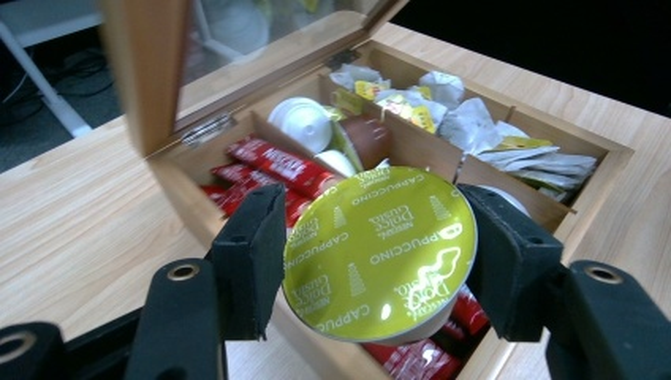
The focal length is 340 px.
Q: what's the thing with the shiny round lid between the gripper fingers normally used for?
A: it's a coffee pod, used in a capsule machine to make a cappuccino.
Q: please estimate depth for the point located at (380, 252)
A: 7.3 cm.
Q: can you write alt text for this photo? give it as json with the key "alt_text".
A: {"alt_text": "a black gripper holding a coffee capsule above an open wooden box of sachets and pods"}
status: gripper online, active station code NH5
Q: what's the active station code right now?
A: the active station code is NH5.
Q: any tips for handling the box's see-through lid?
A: open and close it gently
